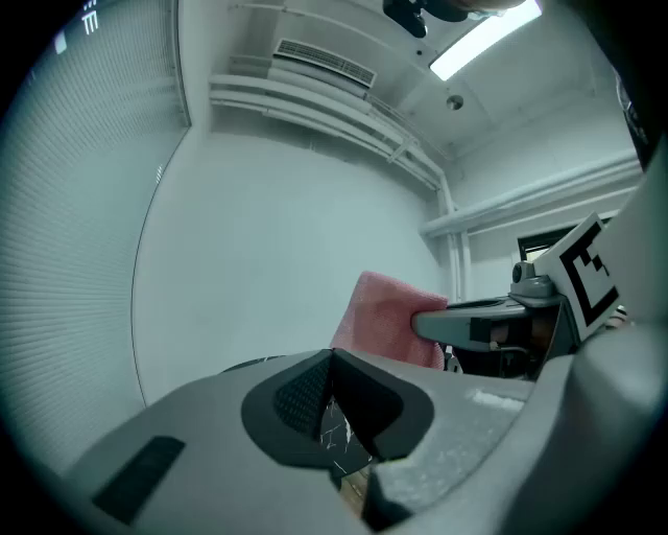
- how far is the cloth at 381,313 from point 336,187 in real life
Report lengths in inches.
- about 64.1 in
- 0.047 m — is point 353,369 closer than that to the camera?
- no
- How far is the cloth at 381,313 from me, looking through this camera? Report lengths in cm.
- about 16.2 cm
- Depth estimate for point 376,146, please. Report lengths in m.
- about 1.509 m
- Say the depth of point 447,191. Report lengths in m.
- about 1.747 m
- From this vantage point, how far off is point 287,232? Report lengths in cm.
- about 124.6 cm
